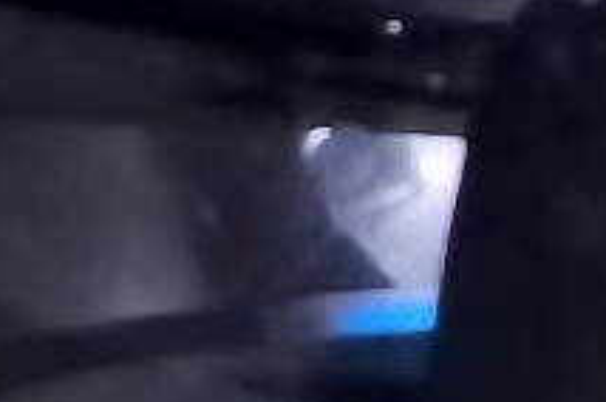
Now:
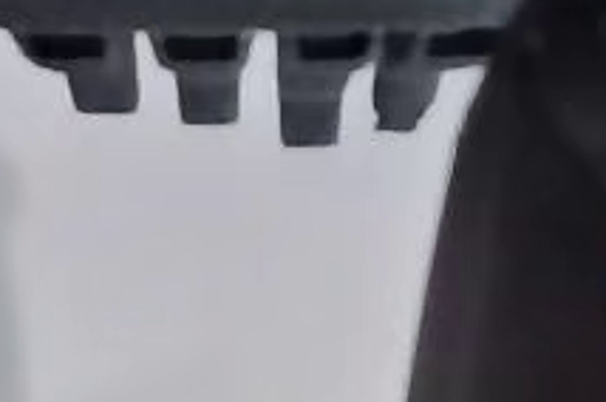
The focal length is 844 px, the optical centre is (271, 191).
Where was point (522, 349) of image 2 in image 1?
on the gripper
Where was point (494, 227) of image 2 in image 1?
on the gripper
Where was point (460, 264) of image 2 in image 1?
on the gripper
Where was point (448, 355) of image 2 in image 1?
on the gripper
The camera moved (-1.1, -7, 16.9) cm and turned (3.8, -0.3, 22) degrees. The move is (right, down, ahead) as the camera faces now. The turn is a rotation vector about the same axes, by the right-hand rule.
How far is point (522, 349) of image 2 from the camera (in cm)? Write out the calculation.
In image 1: it moves with the camera, so can't triangulate
Depth ≈ 5.6 cm
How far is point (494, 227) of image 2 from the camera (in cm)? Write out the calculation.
In image 1: it moves with the camera, so can't triangulate
Depth ≈ 5.8 cm
